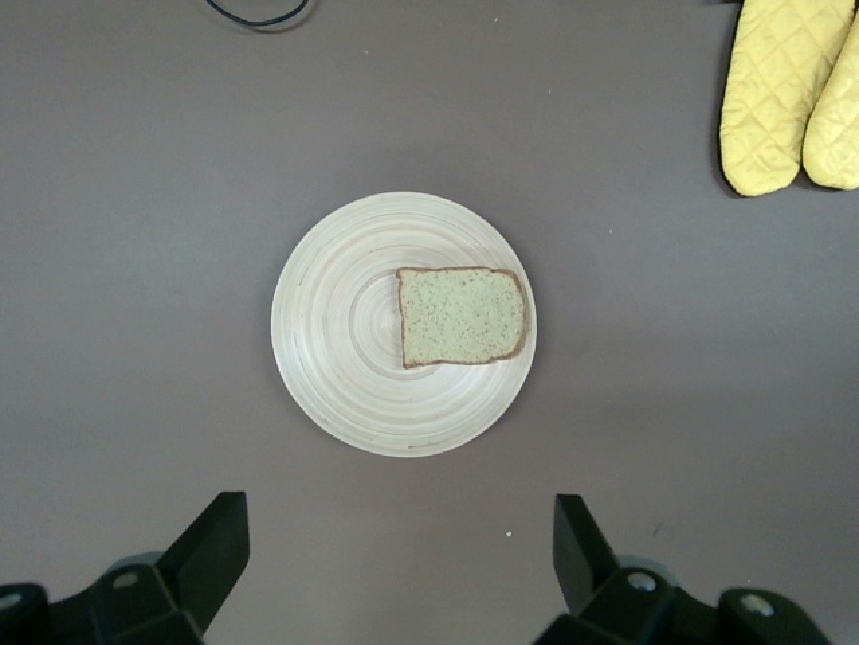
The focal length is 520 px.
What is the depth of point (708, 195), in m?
0.62
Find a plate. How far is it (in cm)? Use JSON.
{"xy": [336, 309], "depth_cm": 60.9}
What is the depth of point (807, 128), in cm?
59.3
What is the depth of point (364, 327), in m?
0.62
